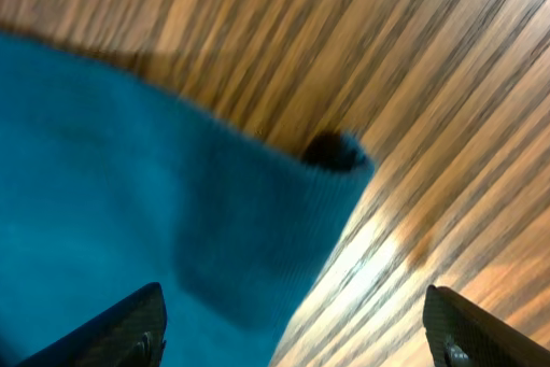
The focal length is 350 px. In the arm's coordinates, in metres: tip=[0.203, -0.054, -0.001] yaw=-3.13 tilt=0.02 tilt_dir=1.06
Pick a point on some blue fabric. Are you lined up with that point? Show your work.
Blue fabric: at (125, 196)
Where the gripper would land: (301, 283)
Offset right in the image ≈ -0.048 m
Offset up in the image ≈ 0.027 m
Image right, in the arm's axes = (cos(yaw), sin(yaw)) = (cos(-3.13), sin(-3.13)) = (-1.000, -0.012)
Image up, in the arm's axes = (-sin(yaw), cos(yaw)) = (0.012, -1.000)
Move = offset right · image right + offset up · image up = -0.048 · (-1.000, -0.012) + 0.027 · (0.012, -1.000) = (0.048, -0.026) m
New position = tip + move = (0.203, -0.054) + (0.048, -0.026) = (0.251, -0.080) m
Distance to move = √(0.048² + (-0.026)²) = 0.055 m
Lined up (within 0.02 m)? 0.055 ≥ 0.02, so no
